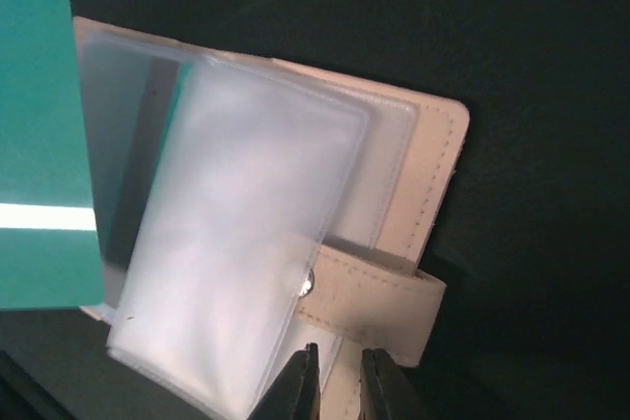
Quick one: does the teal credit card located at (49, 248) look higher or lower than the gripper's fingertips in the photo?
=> Higher
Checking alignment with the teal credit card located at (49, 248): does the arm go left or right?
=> left
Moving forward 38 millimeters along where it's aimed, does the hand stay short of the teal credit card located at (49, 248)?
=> Nope
